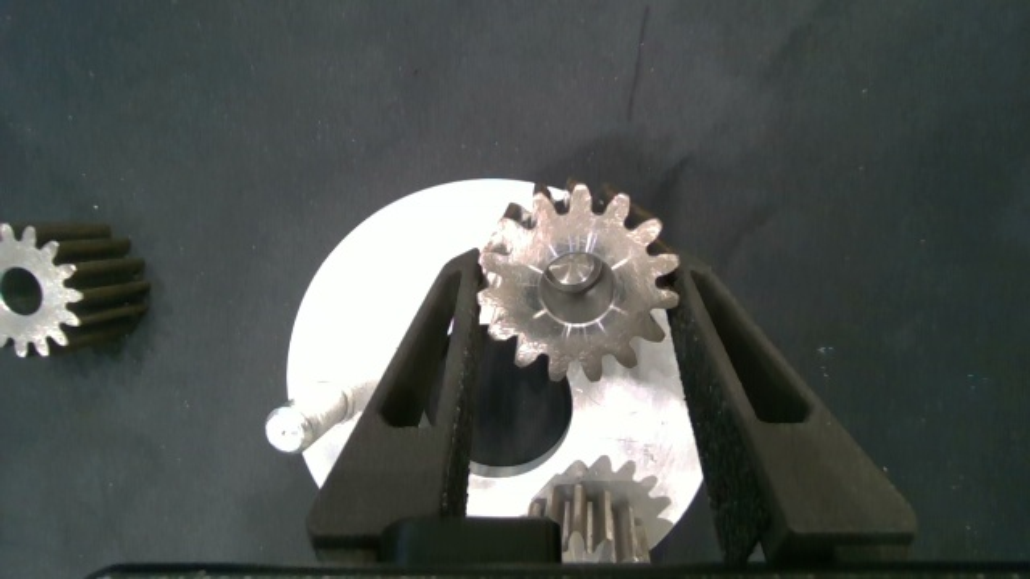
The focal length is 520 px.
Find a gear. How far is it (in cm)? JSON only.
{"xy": [573, 295], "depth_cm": 11.1}
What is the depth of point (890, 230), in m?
0.15
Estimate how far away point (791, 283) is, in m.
0.15
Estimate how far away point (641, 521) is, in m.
0.16
